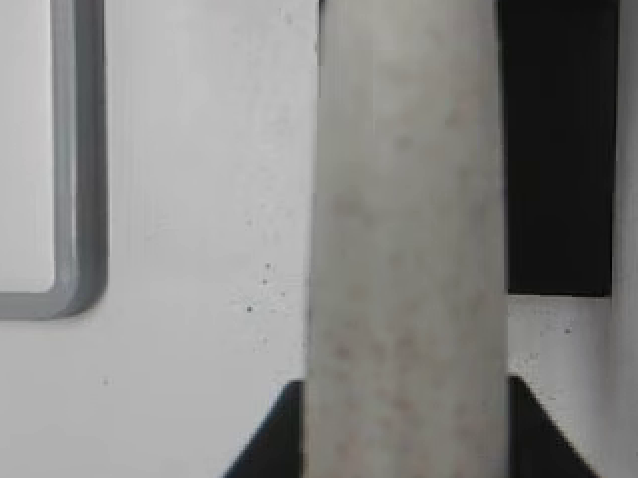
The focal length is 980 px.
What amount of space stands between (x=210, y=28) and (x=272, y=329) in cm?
8.4

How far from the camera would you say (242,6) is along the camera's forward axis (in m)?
0.269

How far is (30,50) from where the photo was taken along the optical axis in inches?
10.87

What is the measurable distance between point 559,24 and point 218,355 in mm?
128

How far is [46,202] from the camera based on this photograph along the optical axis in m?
0.278

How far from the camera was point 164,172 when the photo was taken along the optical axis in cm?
27.6

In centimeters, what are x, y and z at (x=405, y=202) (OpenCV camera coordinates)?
(0.6, -0.3, 7.2)

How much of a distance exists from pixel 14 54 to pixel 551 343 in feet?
0.540

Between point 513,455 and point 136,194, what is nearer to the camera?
point 513,455

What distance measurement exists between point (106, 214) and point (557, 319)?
0.420 feet

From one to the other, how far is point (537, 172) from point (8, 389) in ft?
0.529

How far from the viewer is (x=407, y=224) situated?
0.072 m

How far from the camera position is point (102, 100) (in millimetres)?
279

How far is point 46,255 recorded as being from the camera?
0.279 meters

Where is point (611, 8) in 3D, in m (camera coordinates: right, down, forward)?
(0.074, -0.058, 0.243)

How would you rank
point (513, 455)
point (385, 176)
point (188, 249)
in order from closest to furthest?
point (385, 176)
point (513, 455)
point (188, 249)

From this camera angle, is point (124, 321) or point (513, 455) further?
point (124, 321)

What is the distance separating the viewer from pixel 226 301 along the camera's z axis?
274mm

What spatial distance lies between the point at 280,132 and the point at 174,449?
3.69 inches

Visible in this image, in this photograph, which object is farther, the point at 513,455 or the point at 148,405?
the point at 148,405

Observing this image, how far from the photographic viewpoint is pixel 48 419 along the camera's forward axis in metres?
0.288

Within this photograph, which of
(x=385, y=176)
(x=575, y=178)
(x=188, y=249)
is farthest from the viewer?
(x=188, y=249)

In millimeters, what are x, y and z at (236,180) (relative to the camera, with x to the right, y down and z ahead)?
(-22, -16, 272)
